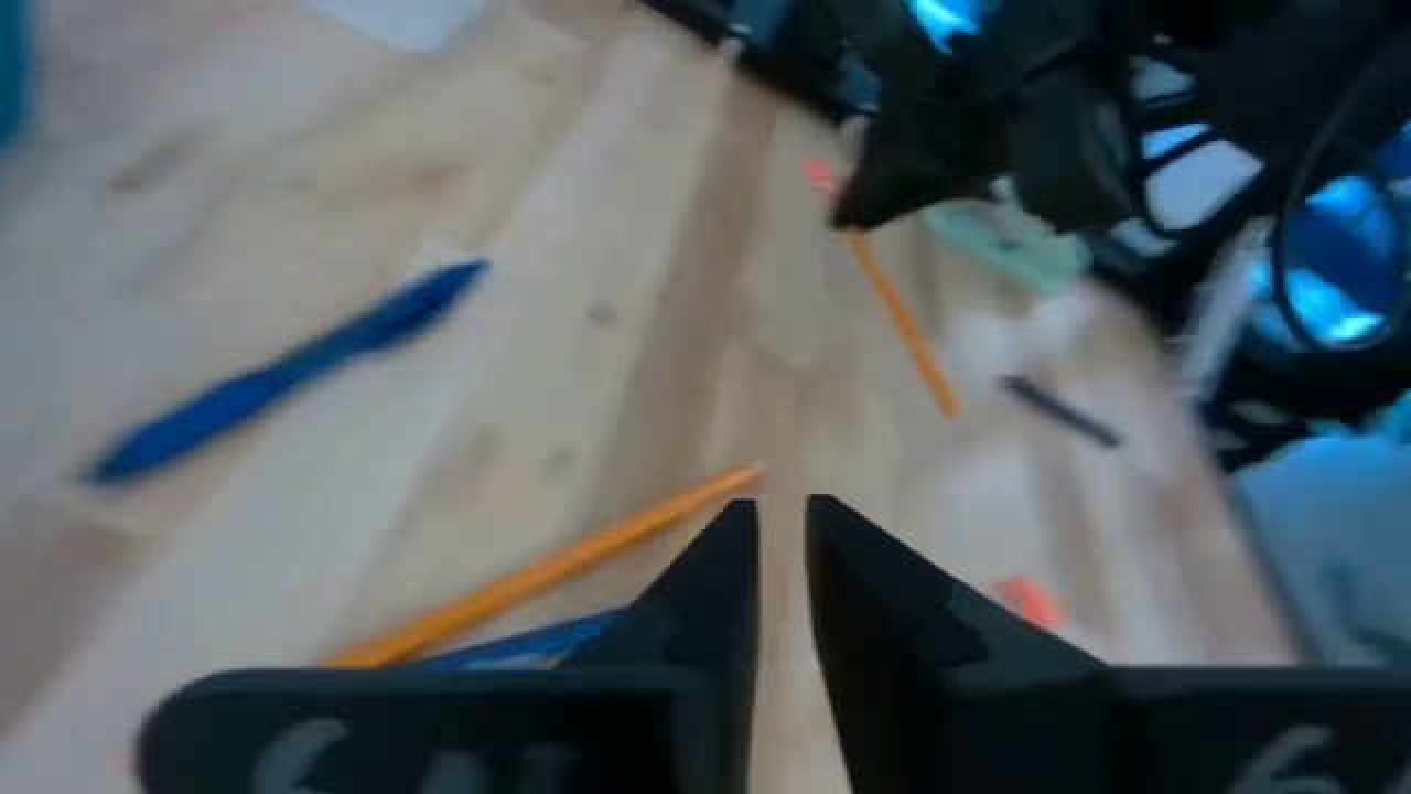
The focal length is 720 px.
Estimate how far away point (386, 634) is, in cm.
18.2
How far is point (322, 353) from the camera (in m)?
0.217
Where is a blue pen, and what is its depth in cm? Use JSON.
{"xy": [404, 312], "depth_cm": 23.9}
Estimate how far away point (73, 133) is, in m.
0.226
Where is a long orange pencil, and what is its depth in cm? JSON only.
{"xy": [389, 649], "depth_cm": 17.6}
